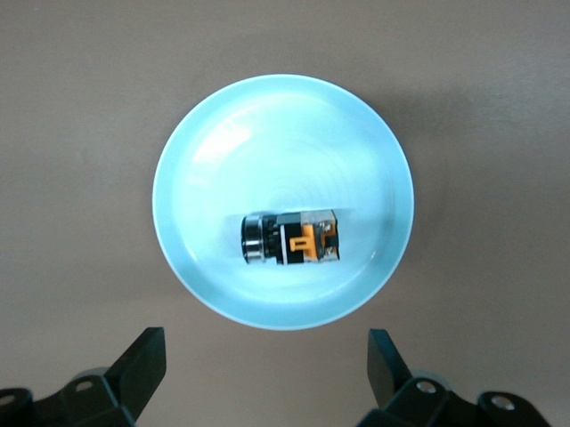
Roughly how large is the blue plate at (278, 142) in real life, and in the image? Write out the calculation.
Actual size ≈ 18.3 cm
Edges: (152, 202), (412, 202)
Size in the image = 412 - 152 = 260 px
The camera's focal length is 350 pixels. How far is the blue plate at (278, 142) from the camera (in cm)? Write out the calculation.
Distance from the camera = focal length * actual size / size in the image = 350 * 18.3 / 260 = 24.6 cm
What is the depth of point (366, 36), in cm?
23.2
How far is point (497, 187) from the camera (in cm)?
25.4
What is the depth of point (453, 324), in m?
0.282
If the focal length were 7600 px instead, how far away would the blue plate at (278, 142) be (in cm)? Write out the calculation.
Distance from the camera = focal length * actual size / size in the image = 7600 * 18.3 / 260 = 534.9 cm
